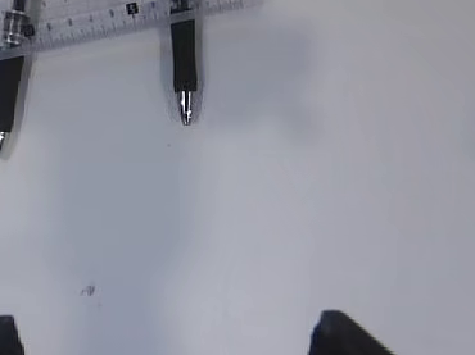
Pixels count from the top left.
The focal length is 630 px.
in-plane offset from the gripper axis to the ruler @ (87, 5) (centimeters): left 3.0 and up 3.4
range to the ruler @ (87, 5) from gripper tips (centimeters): 21.3
